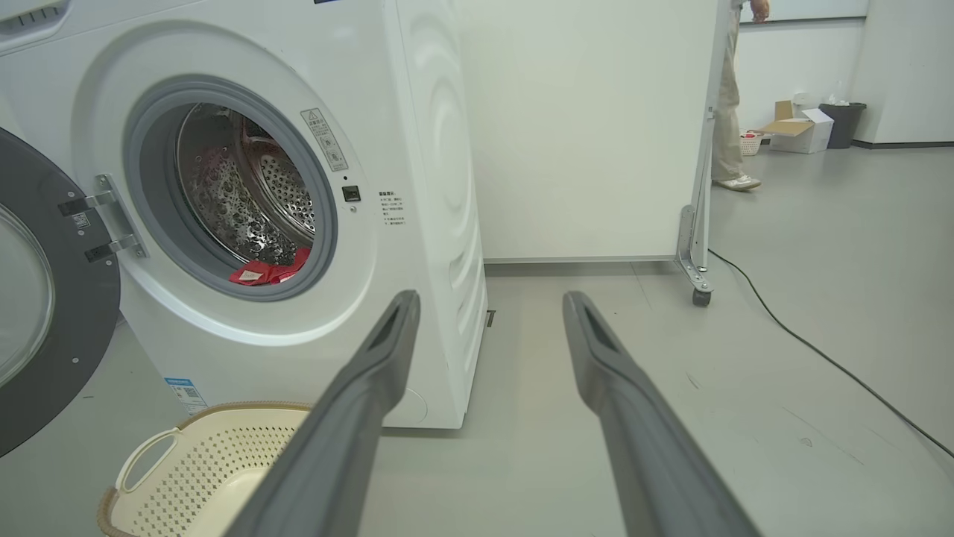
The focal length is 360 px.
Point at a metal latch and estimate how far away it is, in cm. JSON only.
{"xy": [104, 200], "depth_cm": 50.2}
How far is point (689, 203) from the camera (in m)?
0.90
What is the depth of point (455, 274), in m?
0.62
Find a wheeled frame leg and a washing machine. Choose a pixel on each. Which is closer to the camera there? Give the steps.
Wheeled frame leg: pixel (683, 248), depth ~ 98.2 cm
Washing machine: pixel (233, 139), depth ~ 57.9 cm
Comparison: 57.9 < 98.2
Closer to the camera: washing machine
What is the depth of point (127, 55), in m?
0.40
